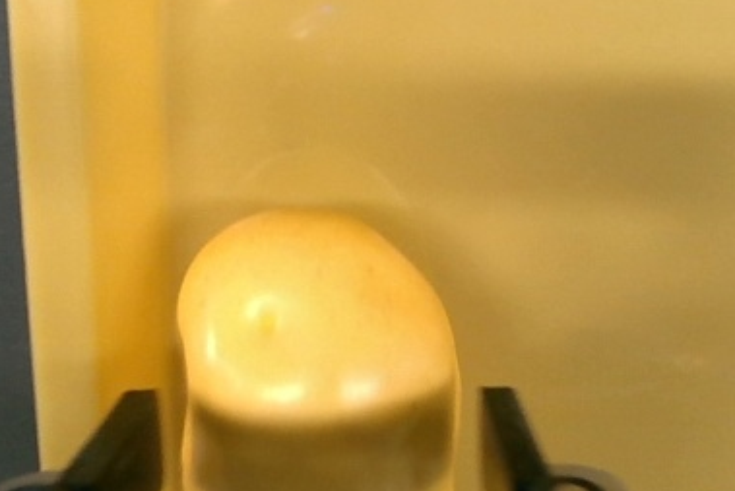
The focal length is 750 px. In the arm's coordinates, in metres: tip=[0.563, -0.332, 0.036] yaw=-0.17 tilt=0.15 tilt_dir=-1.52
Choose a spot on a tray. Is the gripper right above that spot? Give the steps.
Tray: pixel (640, 72)
Spot straight below the gripper: (321, 453)
Error right in the picture ≈ 0.080 m
Error up in the picture ≈ 0.078 m
Picture right, in the arm's axes = (cos(yaw), sin(yaw)) = (cos(-0.17), sin(-0.17)) = (0.986, -0.169)
Picture up, in the arm's axes = (-sin(yaw), cos(yaw)) = (0.169, 0.986)
Move = error right · picture right + error up · picture up = 0.080 · (0.986, -0.169) + 0.078 · (0.169, 0.986) = (0.092, 0.063) m
Target = tip + move = (0.563, -0.332) + (0.092, 0.063) = (0.655, -0.269) m
Distance to move = √(0.092² + 0.063²) = 0.112 m
Lined up (within 0.02 m)? 0.112 ≥ 0.02, so no
